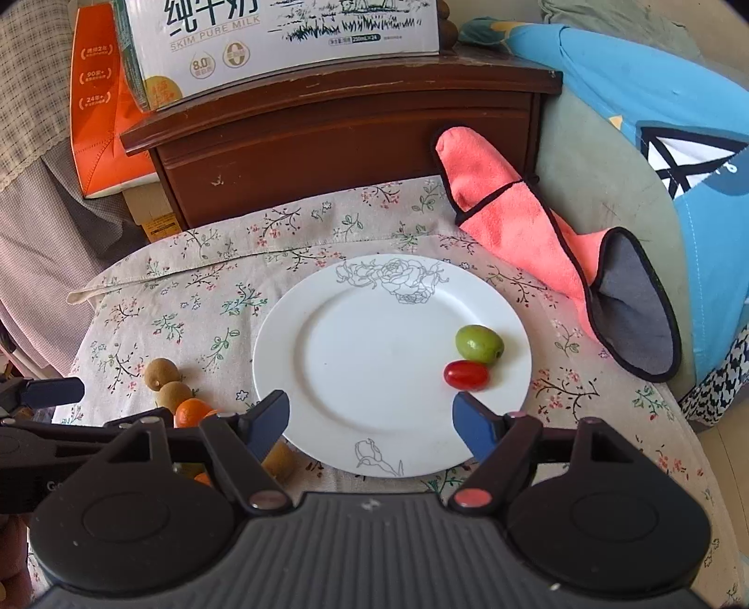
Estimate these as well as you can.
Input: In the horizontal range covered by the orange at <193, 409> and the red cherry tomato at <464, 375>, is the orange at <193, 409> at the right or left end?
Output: left
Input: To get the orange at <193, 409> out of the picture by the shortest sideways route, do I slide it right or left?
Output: left
